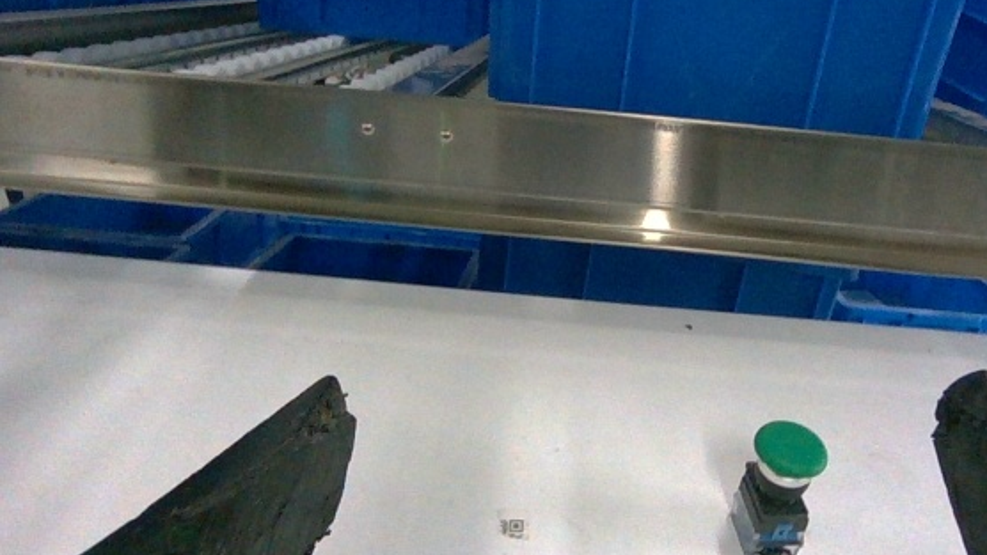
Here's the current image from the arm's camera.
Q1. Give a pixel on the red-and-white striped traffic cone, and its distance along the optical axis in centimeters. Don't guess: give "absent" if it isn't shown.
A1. absent

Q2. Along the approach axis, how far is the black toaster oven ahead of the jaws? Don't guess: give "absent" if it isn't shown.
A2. absent

